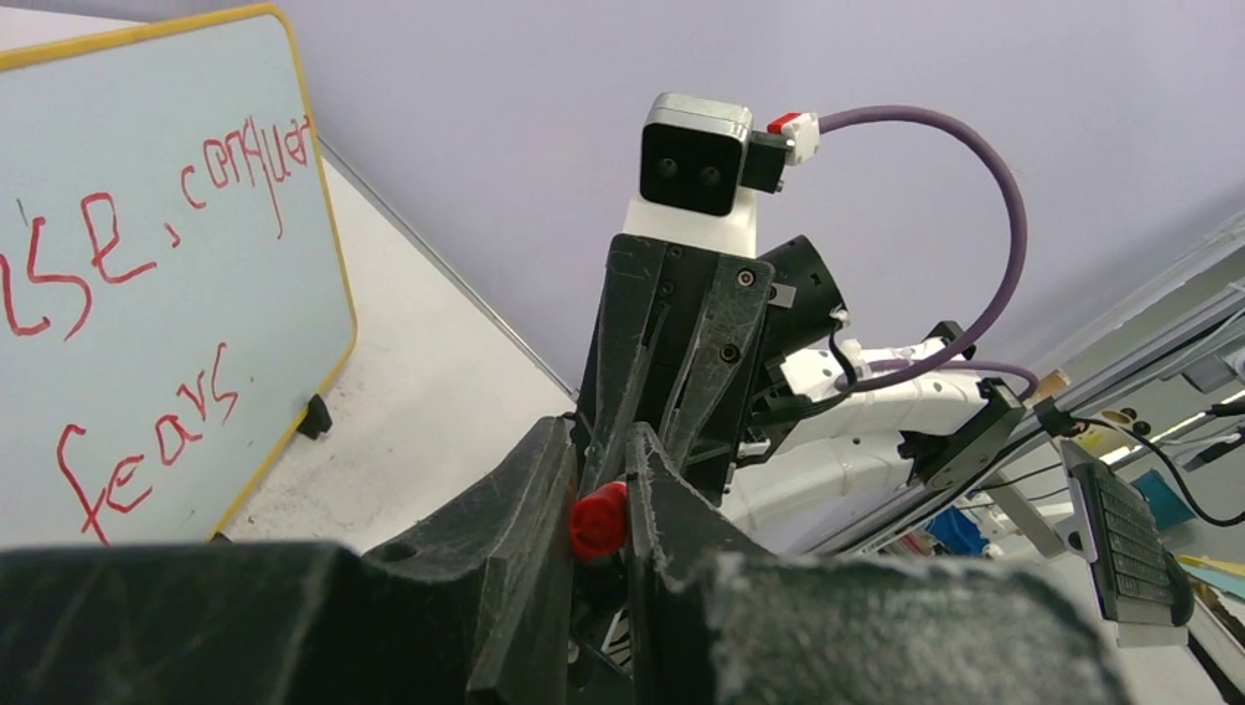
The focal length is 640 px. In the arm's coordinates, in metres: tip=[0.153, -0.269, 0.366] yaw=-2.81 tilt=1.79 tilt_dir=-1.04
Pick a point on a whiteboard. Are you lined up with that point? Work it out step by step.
Whiteboard: at (179, 312)
Where the gripper would land if lowered straight down: below the image
Gap right in the image ≈ -0.132 m
Gap up in the image ≈ 0.192 m
Image right, in the arm's axes = (cos(yaw), sin(yaw)) = (cos(-2.81), sin(-2.81)) = (-0.946, -0.326)
Image up, in the arm's axes = (-sin(yaw), cos(yaw)) = (0.326, -0.946)
Move = gap right × image right + gap up × image up = -0.132 × (-0.946, -0.326) + 0.192 × (0.326, -0.946) = (0.187, -0.139) m
New position = tip + move = (0.153, -0.269) + (0.187, -0.139) = (0.340, -0.408) m
Distance to move = √(0.187² + (-0.139)²) = 0.233 m
Lined up (within 0.02 m)? 0.233 ≥ 0.02, so no
